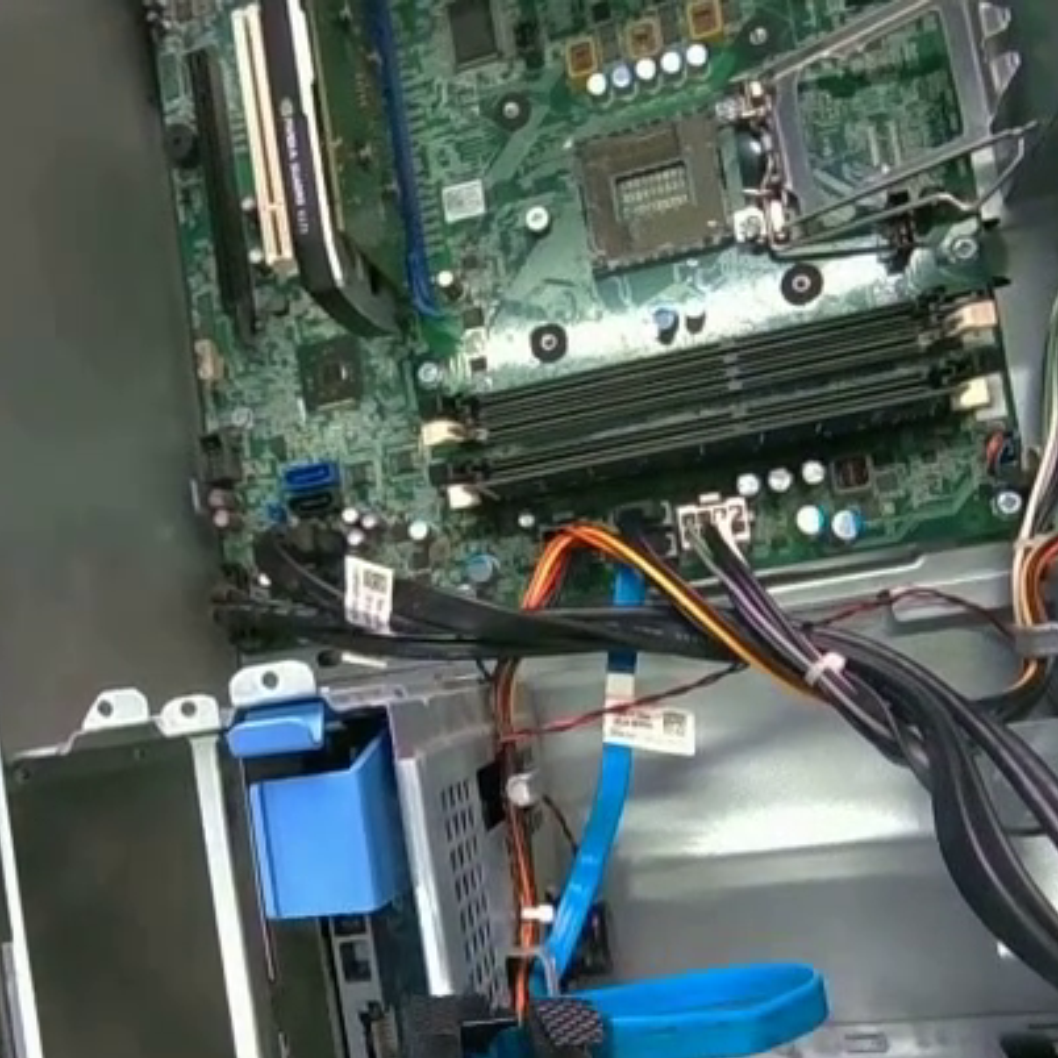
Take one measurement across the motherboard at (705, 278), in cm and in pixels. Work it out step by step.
Physical size ≈ 24.7 cm
Edge pixels: (194, 308), (990, 262)
Size in the image = sqrt((990 - 194)^2 + (308 - 262)^2) = 797 px
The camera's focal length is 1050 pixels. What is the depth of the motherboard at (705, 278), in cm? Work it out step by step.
Depth = focal length * physical size / size in the image = 1050 * 24.7 / 797 = 32.5 cm
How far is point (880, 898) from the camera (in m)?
0.314
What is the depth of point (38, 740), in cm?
22.0
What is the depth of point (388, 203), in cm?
31.2
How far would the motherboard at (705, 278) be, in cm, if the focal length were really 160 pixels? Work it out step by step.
Depth = focal length * physical size / size in the image = 160 * 24.7 / 797 = 5.0 cm
